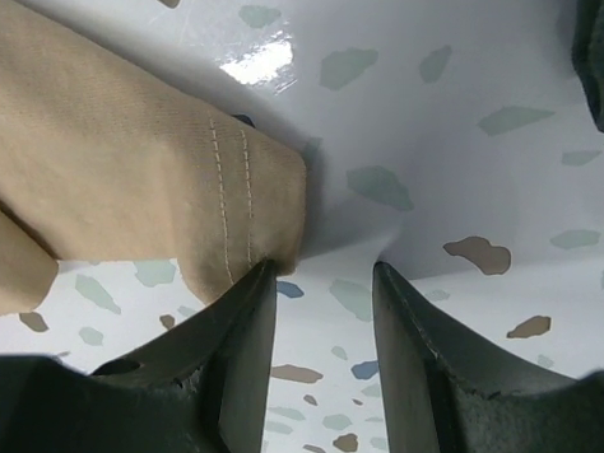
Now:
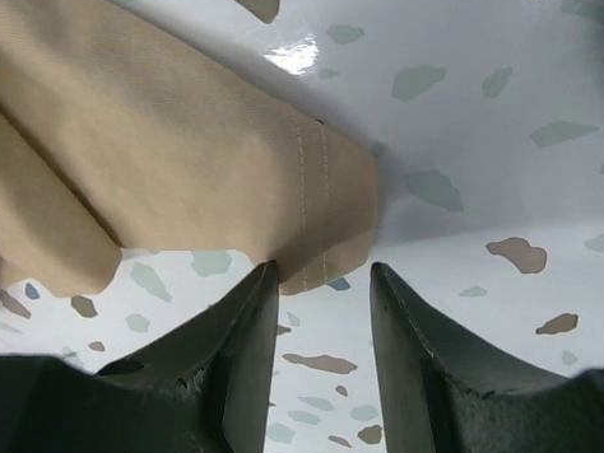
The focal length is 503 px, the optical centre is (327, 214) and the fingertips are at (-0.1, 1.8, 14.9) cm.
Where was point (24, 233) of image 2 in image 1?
out of view
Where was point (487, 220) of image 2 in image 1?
[441, 219]
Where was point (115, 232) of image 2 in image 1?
[48, 244]
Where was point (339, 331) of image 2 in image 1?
[301, 339]
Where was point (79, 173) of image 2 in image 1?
out of view
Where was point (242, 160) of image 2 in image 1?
[156, 166]
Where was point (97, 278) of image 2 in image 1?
[29, 294]
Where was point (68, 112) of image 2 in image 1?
out of view
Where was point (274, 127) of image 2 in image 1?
[184, 131]
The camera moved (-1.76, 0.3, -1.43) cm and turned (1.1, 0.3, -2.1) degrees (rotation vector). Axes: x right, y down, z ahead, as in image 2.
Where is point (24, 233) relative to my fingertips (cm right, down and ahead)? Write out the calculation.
In image 1: out of view, so can't triangulate
Depth ≈ 15.2 cm
Right of the camera = (x − centre x) × depth ÷ focal length = (24 − 327) × 15.2 ÷ 503 = -9.2 cm
Down from the camera = (y − centre y) × depth ÷ focal length = (233 − 214) × 15.2 ÷ 503 = 0.6 cm
From the fingertips = (right, down, depth) − fingertips = (-9.2, 0.6, 15.2) − (-0.1, 1.8, 14.9) = (-9.1, -1.2, 0.3) cm
If I closed now, would that point be between the fingertips? no
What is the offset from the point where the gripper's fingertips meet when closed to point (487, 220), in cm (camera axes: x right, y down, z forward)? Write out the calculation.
In image 1: (441, 219)
Lens distortion: small
Corrected for the turn = (441, 219) rotated by (-1.1, -0.3, 2.1) degrees = (438, 233)
Disparity in x = 438 − 487 = -49 px
Pixels from centre = 438 − 327 = 111 px
Depth = (focal length × move right − pixels from centre × move ahead) ÷ disparity = (503 × (-1.76) − 111 × (-1.43)) ÷ (-49) = (-885.28 − (-158.73)) ÷ (-49) = -726.55 ÷ (-49) = 14.8 cm
Right of the camera = (x − centre x) × depth ÷ focal length = (487 − 327) × 14.8 ÷ 503 = 4.7 cm
Down from the camera = (y − centre y) × depth ÷ focal length = (220 − 214) × 14.8 ÷ 503 = 0.2 cm
From the fingertips = (right, down, depth) − fingertips = (4.7, 0.2, 14.8) − (-0.1, 1.8, 14.9) = (4.8, -1.6, -0.1) cm
If I closed now, would that point be between the fingertips? maybe
